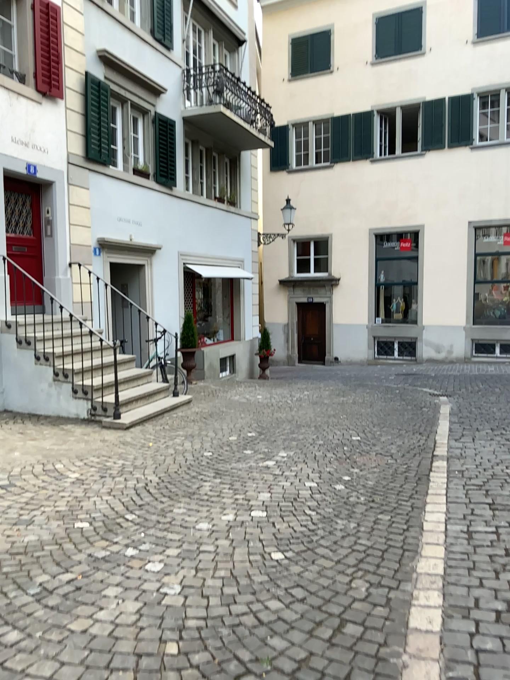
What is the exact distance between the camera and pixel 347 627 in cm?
255

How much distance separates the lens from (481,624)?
2541 millimetres

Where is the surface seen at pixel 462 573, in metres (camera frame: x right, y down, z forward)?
(1.11, 1.27, 3.04)

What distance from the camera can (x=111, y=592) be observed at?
9.25 ft

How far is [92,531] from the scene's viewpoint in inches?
143

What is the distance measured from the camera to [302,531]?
3682 mm

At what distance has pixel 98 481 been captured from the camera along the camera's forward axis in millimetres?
4727

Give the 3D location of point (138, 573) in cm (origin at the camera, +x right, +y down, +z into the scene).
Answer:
(-63, 127, 303)

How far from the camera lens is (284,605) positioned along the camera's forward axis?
2727 mm

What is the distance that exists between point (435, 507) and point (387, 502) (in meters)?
0.34

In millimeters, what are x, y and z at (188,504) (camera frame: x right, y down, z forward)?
(-497, 1228, 4152)

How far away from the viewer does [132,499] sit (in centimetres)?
427

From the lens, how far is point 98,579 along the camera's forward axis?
9.72 feet

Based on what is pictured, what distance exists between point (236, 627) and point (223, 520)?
4.33ft
